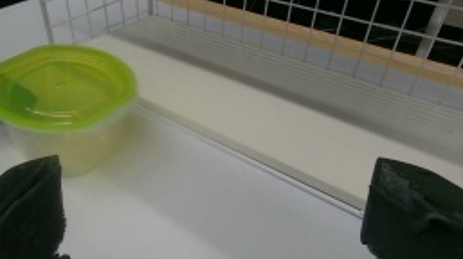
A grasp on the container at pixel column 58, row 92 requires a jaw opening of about 100 mm.
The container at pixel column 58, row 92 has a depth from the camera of 316 mm.
